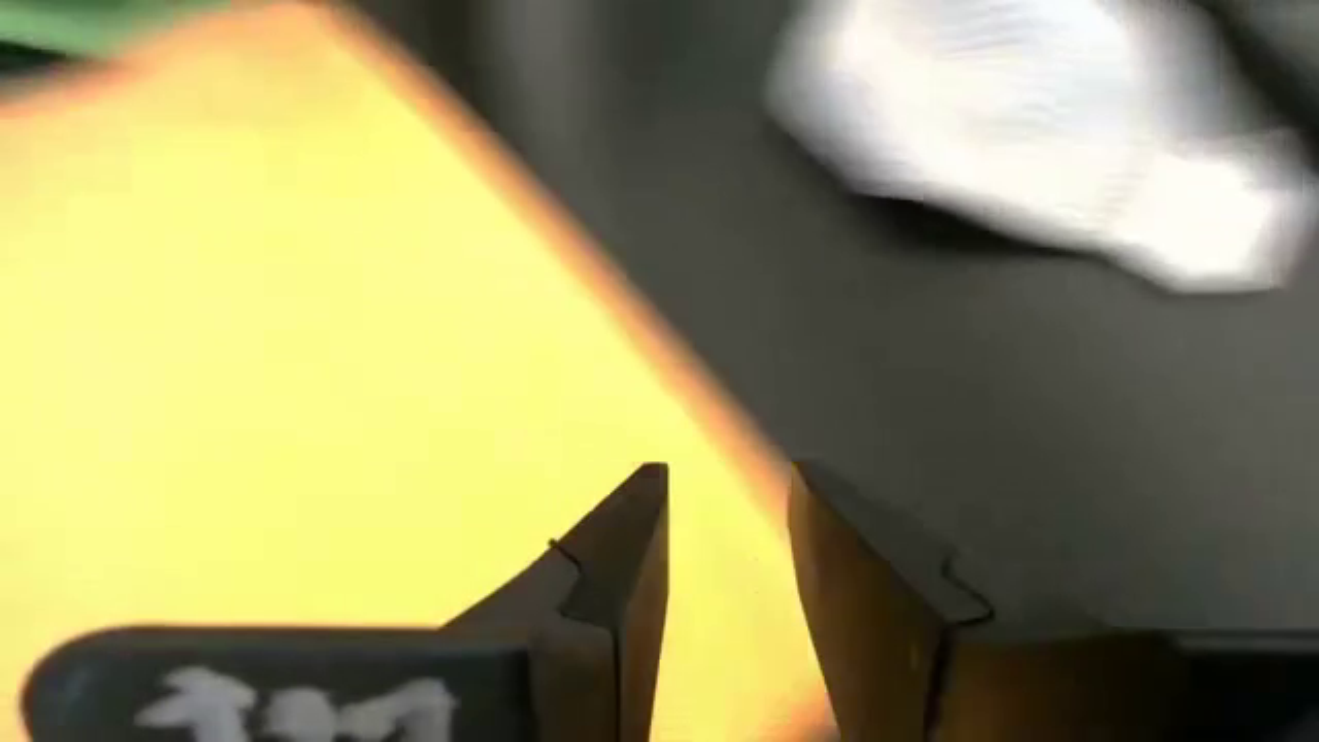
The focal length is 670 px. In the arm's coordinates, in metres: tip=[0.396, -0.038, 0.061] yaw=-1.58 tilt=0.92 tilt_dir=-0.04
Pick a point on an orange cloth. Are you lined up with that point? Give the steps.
Orange cloth: at (345, 378)
Where the gripper would land if it went straight down: (695, 594)
Gap right in the image ≈ -0.099 m
Gap up in the image ≈ 0.058 m
Image right, in the arm's axes = (cos(yaw), sin(yaw)) = (cos(-1.58), sin(-1.58)) = (-0.009, -1.000)
Image up, in the arm's axes = (-sin(yaw), cos(yaw)) = (1.000, -0.009)
Move = gap right * image right + gap up * image up = -0.099 * (-0.009, -1.000) + 0.058 * (1.000, -0.009) = (0.059, 0.098) m
Target = tip + move = (0.396, -0.038) + (0.059, 0.098) = (0.455, 0.060) m
Length of the move = sqrt(0.059^2 + 0.098^2) = 0.114 m
Lined up (within 0.02 m)? 0.114 >= 0.02, so no
